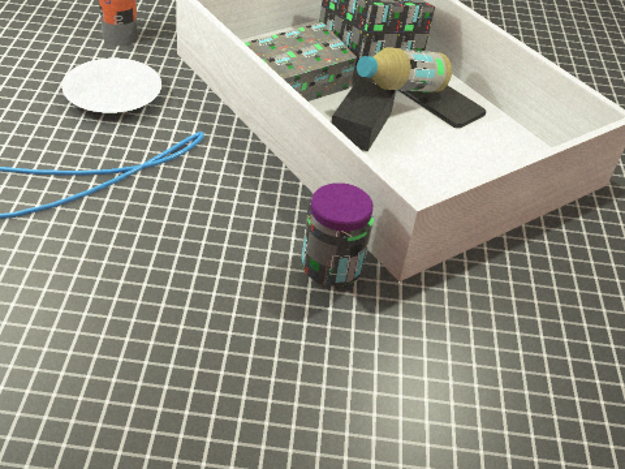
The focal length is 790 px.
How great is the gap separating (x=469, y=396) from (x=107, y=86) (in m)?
0.738

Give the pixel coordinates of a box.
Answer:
(363, 112)

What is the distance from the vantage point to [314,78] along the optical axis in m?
1.232

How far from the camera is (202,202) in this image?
1071 mm

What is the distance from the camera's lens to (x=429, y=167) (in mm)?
1171

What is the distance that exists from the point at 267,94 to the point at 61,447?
56.3 cm

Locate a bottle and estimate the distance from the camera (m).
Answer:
(406,69), 1.186 m

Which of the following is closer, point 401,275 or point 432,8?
point 401,275

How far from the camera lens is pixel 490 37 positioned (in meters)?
1.266

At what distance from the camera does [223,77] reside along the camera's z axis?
1219 mm

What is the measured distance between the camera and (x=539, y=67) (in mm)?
1204

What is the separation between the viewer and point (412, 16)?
1.263 metres

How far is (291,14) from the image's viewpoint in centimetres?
141.4

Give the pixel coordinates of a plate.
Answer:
(111, 85)

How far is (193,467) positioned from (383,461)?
19.4cm

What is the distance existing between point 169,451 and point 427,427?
27.3cm

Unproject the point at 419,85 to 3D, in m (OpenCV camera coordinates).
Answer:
(0.166, -0.230, 1.227)

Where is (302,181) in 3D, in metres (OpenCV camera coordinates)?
(-0.014, -0.075, 1.121)
